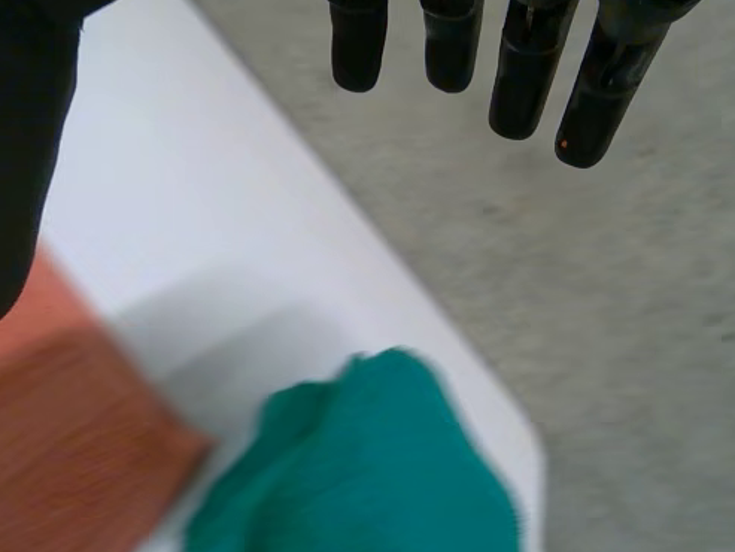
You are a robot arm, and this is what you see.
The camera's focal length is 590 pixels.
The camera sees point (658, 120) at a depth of 20.8 inches.
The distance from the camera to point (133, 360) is 11.0 inches.
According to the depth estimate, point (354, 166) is 24.4 inches from the camera.
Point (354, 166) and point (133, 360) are 15.3 inches apart.
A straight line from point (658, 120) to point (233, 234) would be 15.0 inches long.
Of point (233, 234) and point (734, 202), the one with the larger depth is point (734, 202).
